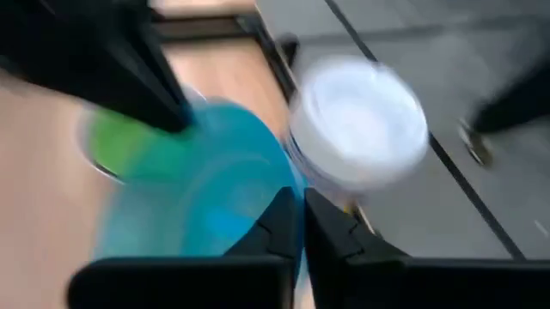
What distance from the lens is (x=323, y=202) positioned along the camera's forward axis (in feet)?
0.292

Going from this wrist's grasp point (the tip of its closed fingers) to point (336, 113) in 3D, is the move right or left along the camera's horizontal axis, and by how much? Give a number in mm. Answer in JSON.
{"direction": "right", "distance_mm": 40}

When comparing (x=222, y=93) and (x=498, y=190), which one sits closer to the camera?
(x=222, y=93)

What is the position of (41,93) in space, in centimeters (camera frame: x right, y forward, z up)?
(-33.9, 40.1, 8.8)

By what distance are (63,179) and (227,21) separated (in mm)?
392

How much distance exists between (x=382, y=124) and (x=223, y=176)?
0.128 metres

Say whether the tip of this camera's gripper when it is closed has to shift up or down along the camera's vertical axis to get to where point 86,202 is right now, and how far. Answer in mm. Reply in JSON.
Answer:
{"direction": "down", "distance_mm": 42}

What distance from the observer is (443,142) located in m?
1.663

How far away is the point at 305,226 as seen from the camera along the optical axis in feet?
0.291

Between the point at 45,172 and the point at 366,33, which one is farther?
the point at 366,33

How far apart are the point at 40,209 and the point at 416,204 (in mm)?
1499

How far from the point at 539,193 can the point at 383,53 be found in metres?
1.275

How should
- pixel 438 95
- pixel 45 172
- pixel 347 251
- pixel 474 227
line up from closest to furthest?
pixel 347 251 < pixel 45 172 < pixel 474 227 < pixel 438 95

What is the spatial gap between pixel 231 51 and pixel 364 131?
379mm

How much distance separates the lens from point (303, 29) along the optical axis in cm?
196.5

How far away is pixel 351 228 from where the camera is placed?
0.232 ft

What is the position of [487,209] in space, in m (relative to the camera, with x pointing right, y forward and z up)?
(1.150, 1.478, -0.303)

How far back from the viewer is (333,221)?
0.247ft

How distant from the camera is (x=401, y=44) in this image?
6.870ft

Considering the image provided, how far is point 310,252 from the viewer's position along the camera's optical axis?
3.36 inches

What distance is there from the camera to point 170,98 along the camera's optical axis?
0.440ft

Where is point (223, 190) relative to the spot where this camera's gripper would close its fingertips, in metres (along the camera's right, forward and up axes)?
(-0.037, 0.037, -0.001)

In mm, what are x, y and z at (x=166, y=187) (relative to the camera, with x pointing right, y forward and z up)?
(-60, 154, -19)

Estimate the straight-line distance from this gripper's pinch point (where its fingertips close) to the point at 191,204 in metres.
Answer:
0.070

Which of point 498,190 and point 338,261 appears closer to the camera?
point 338,261

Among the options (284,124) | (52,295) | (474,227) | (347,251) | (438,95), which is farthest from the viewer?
(438,95)

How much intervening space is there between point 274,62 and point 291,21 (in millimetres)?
1679
